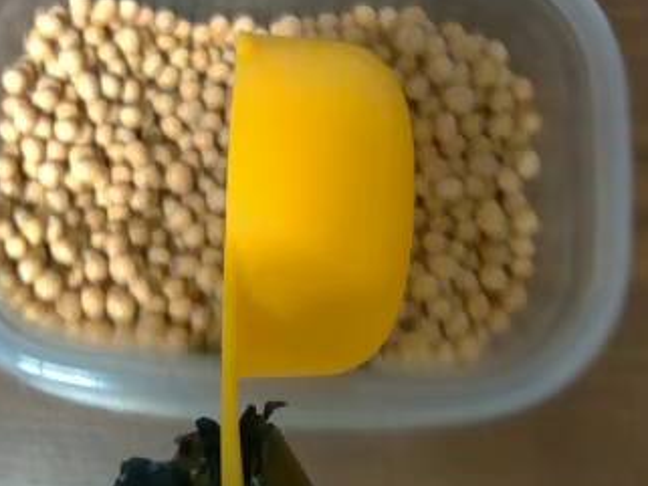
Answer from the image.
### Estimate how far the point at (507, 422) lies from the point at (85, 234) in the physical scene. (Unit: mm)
That's roughly 149 mm.

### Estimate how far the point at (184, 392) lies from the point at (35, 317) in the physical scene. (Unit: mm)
That's roughly 39 mm.

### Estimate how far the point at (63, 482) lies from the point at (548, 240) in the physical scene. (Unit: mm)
That's roughly 157 mm.

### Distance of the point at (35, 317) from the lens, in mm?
I'd estimate 142 mm.

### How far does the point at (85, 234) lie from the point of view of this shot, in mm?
Roughly 154 mm from the viewpoint.

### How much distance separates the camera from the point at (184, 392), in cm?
Roughly 13.8 cm from the viewpoint.

